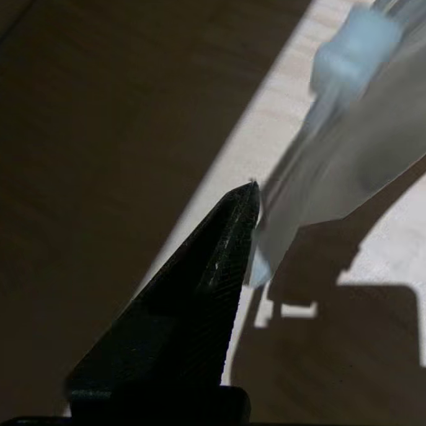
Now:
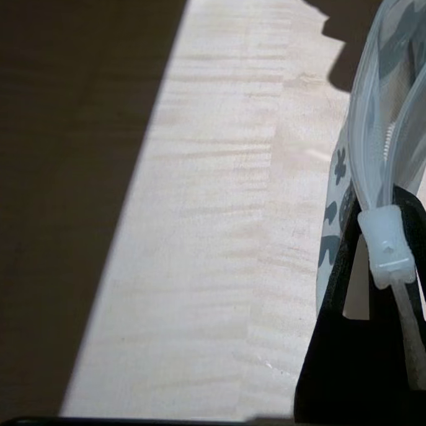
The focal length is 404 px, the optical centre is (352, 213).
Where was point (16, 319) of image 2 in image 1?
[84, 244]
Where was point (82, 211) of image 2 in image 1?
[175, 149]
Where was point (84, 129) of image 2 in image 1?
[204, 54]
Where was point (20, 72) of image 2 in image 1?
out of view
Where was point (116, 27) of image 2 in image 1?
out of view
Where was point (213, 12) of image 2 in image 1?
out of view
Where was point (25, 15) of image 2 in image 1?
out of view
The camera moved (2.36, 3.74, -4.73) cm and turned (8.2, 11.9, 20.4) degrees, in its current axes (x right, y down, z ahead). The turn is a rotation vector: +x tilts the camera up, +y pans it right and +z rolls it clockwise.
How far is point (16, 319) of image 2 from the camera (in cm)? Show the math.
In image 1: (84, 244)
Lens distortion: too large to triangulate
Estimated depth ≈ 20.5 cm
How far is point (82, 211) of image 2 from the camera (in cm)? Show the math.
In image 1: (175, 149)
Lens distortion: small
Without the rotation = (175, 149) rotated by (-8.2, -11.9, -20.4) degrees = (63, 292)
Disparity in y = 292 - 211 = 81 px
Pixels from centre = 292 - 213 = 79 px
Depth = (focal length × move down - pixels from centre × move ahead) / disparity = (404 × 3.74 - 79 × (-4.73)) / 81 = (1510.96 - (-373.67)) / 81 = 1884.63 / 81 = 23.3 cm
